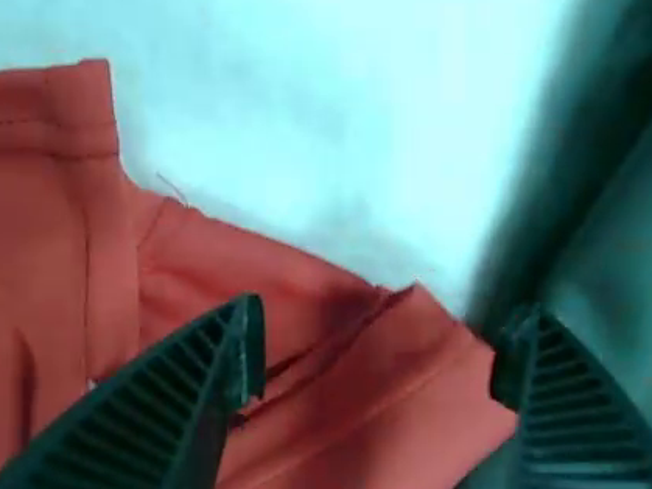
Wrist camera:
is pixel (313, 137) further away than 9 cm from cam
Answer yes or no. Yes
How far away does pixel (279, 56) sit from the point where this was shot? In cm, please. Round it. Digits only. 16
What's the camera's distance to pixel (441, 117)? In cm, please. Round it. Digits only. 16
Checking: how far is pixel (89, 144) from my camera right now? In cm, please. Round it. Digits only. 16
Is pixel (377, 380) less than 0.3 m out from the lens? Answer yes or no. Yes
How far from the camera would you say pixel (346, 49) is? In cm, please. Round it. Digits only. 16
